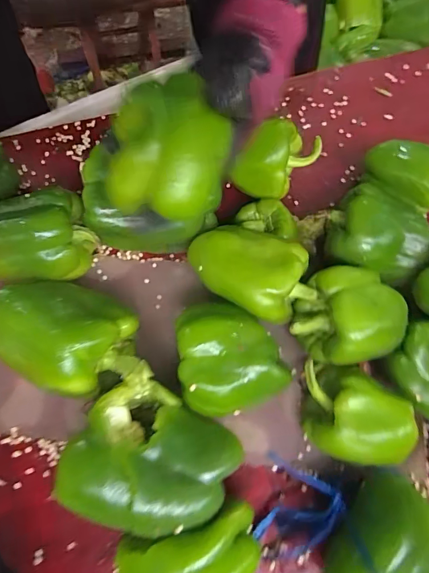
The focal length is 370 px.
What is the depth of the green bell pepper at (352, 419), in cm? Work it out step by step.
Edges: (300, 414), (416, 414)
True span ~ 9.5 cm
Span in pixels = 416 - 300 = 116 px
Depth = focal length * true span / span in pixels = 370 * 9.5 / 116 = 30.3 cm
